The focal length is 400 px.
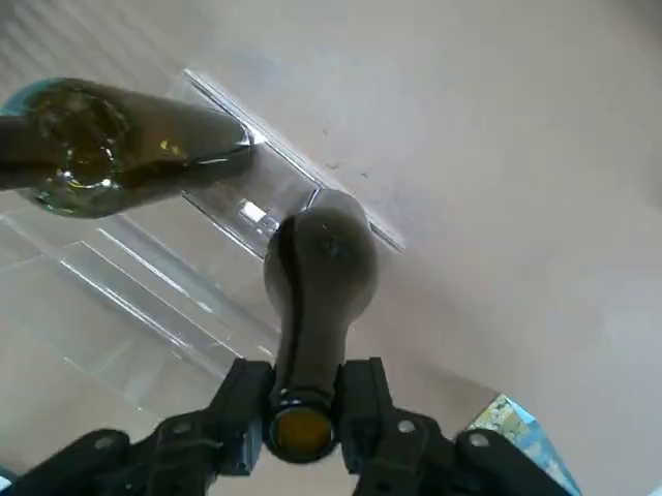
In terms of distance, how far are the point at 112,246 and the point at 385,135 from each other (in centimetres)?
33.4

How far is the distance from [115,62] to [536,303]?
0.53 metres

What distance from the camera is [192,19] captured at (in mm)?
402

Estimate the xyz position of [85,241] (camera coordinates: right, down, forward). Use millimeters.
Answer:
(-288, -13, 459)

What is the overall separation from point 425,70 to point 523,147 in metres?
0.13

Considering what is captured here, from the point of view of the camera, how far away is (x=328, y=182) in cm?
43.5

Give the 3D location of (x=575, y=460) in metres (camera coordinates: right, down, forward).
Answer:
(0.308, 0.266, 0.505)

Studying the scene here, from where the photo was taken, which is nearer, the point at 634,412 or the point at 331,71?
the point at 331,71

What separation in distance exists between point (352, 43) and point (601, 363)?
18.22 inches

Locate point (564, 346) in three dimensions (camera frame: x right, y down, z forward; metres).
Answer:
(0.272, 0.112, 0.470)

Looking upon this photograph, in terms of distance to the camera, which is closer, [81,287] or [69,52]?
[69,52]

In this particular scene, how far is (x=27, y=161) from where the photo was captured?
0.520 ft

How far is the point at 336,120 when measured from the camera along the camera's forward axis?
42.0cm

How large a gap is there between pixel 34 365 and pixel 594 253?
68.5cm

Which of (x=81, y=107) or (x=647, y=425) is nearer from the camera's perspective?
(x=81, y=107)

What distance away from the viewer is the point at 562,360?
18.67 inches

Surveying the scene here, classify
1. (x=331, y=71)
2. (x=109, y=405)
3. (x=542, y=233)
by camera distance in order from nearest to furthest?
1. (x=331, y=71)
2. (x=542, y=233)
3. (x=109, y=405)

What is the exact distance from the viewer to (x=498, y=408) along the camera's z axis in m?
0.48

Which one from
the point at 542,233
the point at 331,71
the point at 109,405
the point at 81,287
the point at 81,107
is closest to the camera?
the point at 81,107

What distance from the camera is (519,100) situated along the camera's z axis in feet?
1.34

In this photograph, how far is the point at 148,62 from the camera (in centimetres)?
41.3

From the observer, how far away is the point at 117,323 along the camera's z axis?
1.582 feet

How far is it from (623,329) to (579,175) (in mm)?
192
